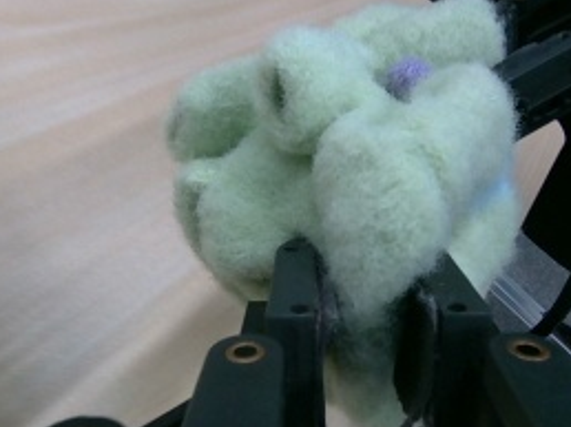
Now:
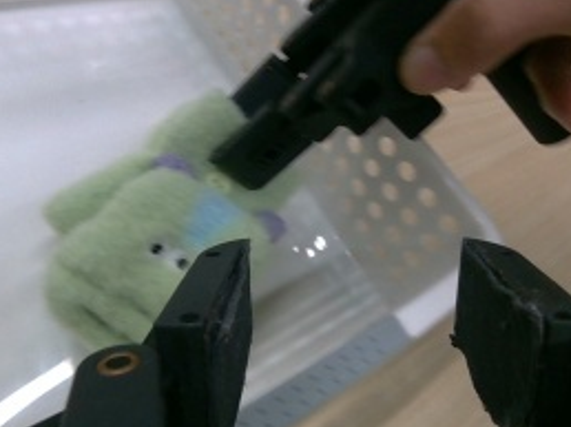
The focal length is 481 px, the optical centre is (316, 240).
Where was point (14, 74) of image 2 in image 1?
out of view
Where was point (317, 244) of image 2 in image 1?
out of view
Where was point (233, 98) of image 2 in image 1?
moved
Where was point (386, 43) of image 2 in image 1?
moved
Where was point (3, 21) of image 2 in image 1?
out of view
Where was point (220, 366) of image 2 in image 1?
on the gripper
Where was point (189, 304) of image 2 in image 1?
on the gripper
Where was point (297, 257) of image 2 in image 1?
out of view
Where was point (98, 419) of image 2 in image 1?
on the gripper
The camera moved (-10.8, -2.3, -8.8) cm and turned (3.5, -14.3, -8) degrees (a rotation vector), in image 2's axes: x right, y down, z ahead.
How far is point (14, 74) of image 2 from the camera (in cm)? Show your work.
In image 1: out of view, so can't triangulate
Estimated depth ≈ 25.2 cm
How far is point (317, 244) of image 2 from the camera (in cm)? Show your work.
In image 1: out of view, so can't triangulate
Estimated depth ≈ 26.1 cm
